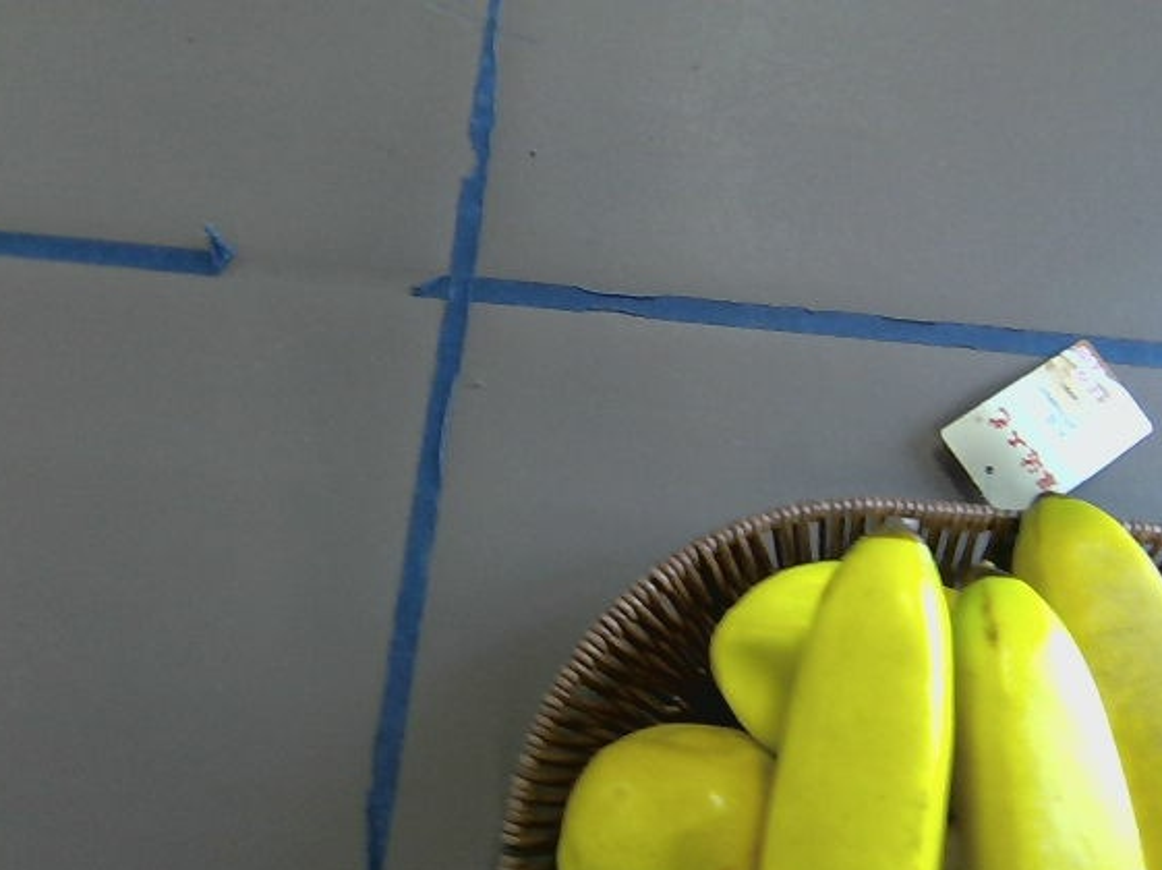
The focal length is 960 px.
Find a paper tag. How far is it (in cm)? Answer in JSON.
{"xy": [1051, 429], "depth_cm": 34.4}
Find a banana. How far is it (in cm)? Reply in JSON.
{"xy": [858, 802], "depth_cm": 22.5}
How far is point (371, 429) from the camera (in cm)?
35.2
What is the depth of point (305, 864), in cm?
32.5
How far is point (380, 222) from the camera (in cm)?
36.6
